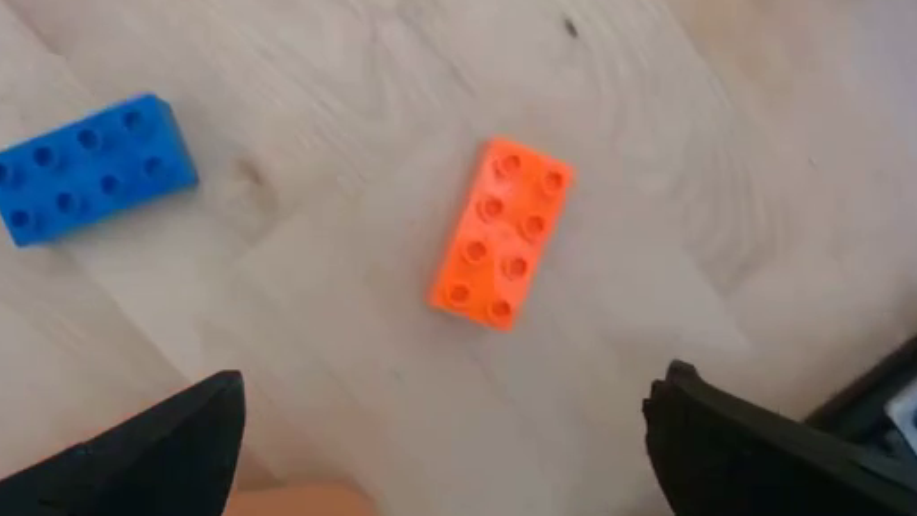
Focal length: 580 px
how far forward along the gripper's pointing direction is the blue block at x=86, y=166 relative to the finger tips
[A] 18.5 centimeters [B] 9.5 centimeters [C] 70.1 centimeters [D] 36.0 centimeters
[B] 9.5 centimeters
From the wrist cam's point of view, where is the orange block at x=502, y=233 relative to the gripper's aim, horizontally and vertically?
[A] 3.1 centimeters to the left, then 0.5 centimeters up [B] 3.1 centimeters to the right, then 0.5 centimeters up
[B] 3.1 centimeters to the right, then 0.5 centimeters up
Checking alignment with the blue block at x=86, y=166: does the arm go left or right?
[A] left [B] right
[A] left
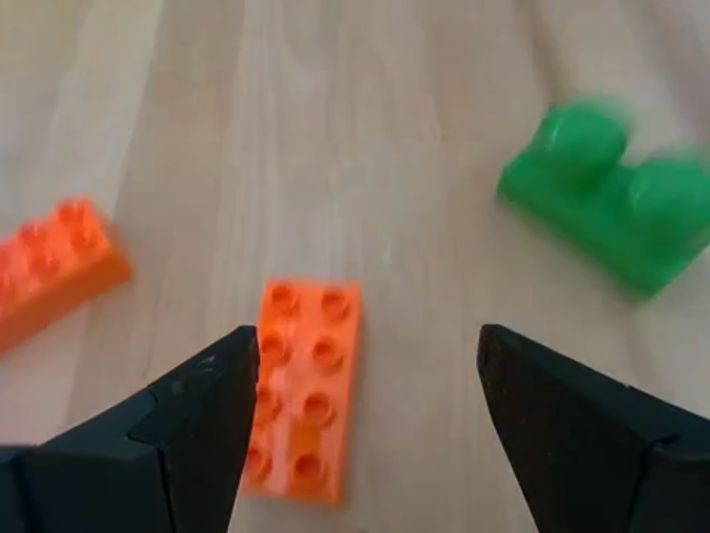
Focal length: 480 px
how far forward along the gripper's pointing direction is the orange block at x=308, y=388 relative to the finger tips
2.2 centimeters.
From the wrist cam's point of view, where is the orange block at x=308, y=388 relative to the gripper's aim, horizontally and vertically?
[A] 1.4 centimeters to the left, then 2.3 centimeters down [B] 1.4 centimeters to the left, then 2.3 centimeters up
[A] 1.4 centimeters to the left, then 2.3 centimeters down
